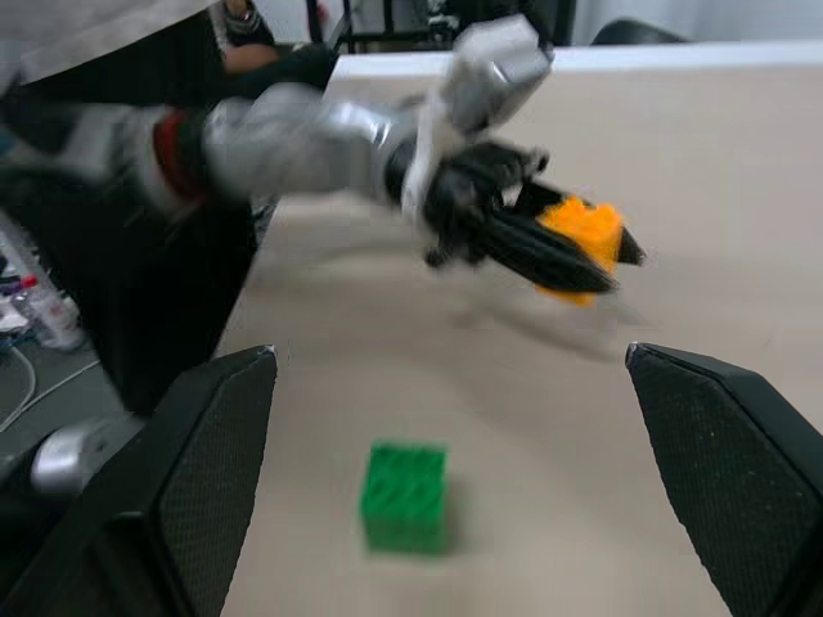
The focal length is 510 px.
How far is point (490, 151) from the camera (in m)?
0.270
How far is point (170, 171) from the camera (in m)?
0.315
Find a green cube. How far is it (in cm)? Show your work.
Location: (404, 489)
Edges: (403, 445), (403, 550)
Size in the image = 550 − 445 = 105 px
True size ≈ 4.1 cm
Distance = focal length × true size ÷ size in the image = 510 × 4.1 ÷ 105 = 19.9 cm
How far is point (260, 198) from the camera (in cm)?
33.1
